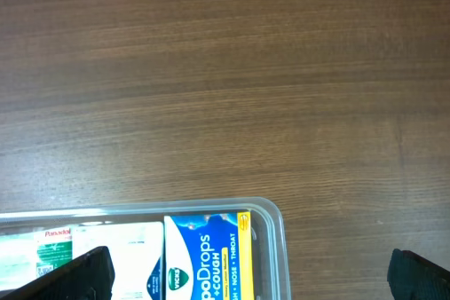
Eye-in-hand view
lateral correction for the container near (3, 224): 26.7 centimetres to the left
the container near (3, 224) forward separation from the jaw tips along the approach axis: 16.8 centimetres
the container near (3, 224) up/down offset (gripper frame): 11.7 centimetres down
